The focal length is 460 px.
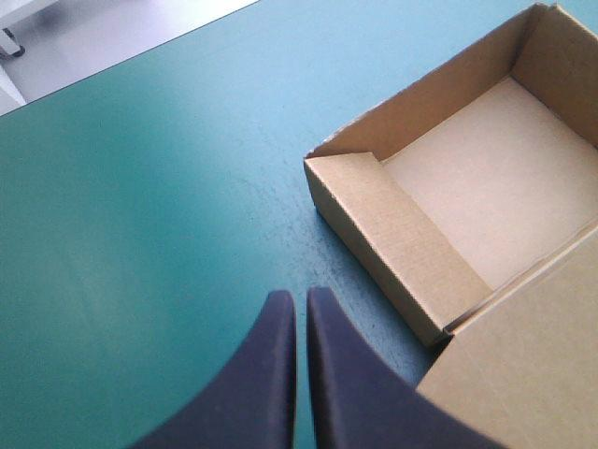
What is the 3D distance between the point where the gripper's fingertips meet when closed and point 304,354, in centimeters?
33.4

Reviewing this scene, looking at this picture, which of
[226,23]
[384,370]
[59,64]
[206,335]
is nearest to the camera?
[384,370]

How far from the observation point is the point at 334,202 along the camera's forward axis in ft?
1.301

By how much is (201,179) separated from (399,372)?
0.962ft

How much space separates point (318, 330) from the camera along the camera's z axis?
0.306 feet

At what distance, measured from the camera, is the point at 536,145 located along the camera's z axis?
49.2cm

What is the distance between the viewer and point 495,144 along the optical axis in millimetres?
499

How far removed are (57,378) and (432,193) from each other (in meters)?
0.418

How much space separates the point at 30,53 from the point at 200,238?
1.570 metres

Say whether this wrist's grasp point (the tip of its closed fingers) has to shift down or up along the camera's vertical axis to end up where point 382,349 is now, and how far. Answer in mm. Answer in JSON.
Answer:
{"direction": "down", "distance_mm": 105}

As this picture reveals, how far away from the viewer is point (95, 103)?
23.68 inches

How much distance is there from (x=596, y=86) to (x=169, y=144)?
452 millimetres

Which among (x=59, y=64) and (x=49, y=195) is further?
(x=59, y=64)

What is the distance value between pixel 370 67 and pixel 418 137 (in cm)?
11.8

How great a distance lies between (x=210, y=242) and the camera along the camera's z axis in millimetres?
496

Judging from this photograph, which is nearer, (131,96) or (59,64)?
(131,96)

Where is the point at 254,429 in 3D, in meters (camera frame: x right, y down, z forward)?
(-0.005, 0.030, 0.062)

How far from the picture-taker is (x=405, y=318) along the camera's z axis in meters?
0.424

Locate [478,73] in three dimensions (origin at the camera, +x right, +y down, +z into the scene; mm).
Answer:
(190, -133, 483)

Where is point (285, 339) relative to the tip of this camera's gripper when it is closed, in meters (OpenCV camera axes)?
(-0.003, -0.005, -0.030)

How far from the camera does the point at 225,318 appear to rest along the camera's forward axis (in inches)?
18.07

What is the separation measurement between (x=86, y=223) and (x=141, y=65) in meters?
0.227

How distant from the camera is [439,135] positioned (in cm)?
51.3

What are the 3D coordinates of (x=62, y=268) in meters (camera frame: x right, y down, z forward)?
(-0.253, 0.073, 0.506)

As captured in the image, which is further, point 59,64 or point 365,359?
point 59,64

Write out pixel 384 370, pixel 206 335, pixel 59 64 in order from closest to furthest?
pixel 384 370, pixel 206 335, pixel 59 64

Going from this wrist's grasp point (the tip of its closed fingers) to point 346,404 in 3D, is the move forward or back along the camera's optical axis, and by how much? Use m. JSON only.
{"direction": "back", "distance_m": 0.052}
